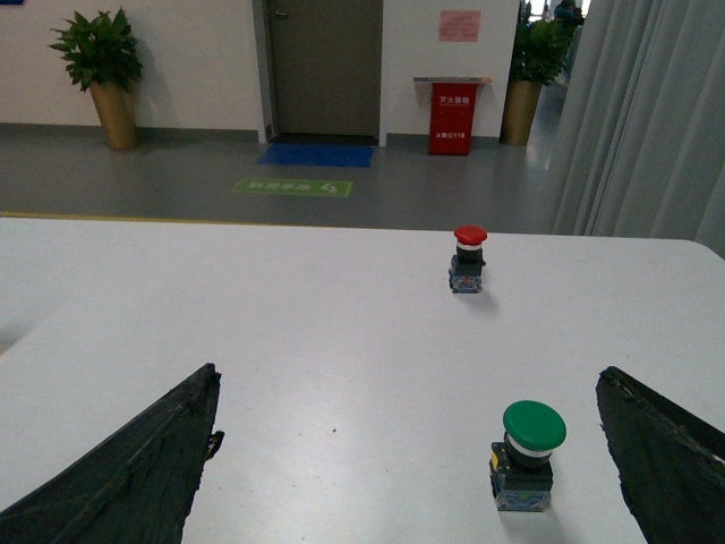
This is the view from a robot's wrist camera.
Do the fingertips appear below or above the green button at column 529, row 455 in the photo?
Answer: above
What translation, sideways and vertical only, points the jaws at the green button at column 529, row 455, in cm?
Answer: 9.0 centimetres to the right and 15.5 centimetres down
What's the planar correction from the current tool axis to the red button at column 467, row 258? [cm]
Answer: 10.9 centimetres to the right and 17.1 centimetres down
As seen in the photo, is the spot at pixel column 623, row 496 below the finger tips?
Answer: yes
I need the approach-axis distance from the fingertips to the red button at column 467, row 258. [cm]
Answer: around 38.2 centimetres
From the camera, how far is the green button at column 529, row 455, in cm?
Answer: around 26.6 centimetres
